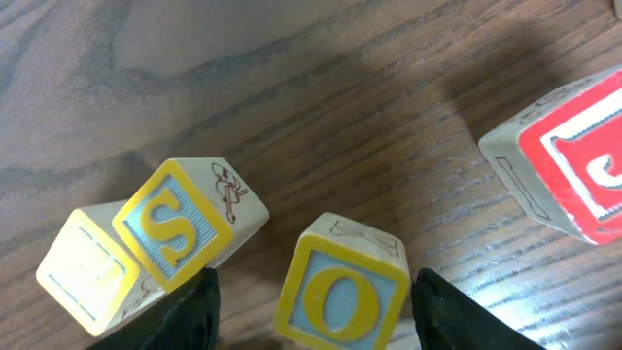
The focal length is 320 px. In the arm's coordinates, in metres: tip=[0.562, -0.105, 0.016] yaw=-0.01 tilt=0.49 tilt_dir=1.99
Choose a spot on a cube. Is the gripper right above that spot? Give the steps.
Cube: at (195, 213)
Where the gripper would land: (310, 286)
Offset right in the picture ≈ -0.030 m
Offset up in the picture ≈ 0.023 m
Picture right, in the arm's axes = (cos(yaw), sin(yaw)) = (cos(-0.01), sin(-0.01)) = (1.000, -0.010)
Picture up, in the arm's axes = (-sin(yaw), cos(yaw)) = (0.010, 1.000)
Move = offset right × picture right + offset up × picture up = -0.030 × (1.000, -0.010) + 0.023 × (0.010, 1.000) = (-0.030, 0.023) m
New position = tip + move = (0.562, -0.105) + (-0.030, 0.023) = (0.532, -0.082) m
Length of the move = √((-0.030)² + 0.023²) = 0.038 m
Lined up (within 0.02 m)? 0.038 ≥ 0.02, so no
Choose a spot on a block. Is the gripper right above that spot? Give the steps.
Block: at (344, 292)
Where the gripper would land: (310, 286)
Offset right in the picture ≈ 0.012 m
Offset up in the picture ≈ 0.004 m
Picture right, in the arm's axes = (cos(yaw), sin(yaw)) = (cos(-0.01), sin(-0.01)) = (1.000, -0.010)
Picture up, in the arm's axes = (-sin(yaw), cos(yaw)) = (0.010, 1.000)
Move = offset right × picture right + offset up × picture up = 0.012 × (1.000, -0.010) + 0.004 × (0.010, 1.000) = (0.012, 0.004) m
New position = tip + move = (0.562, -0.105) + (0.012, 0.004) = (0.574, -0.101) m
Length of the move = √(0.012² + 0.004²) = 0.013 m
Lined up (within 0.02 m)? 0.013 < 0.02, so yes
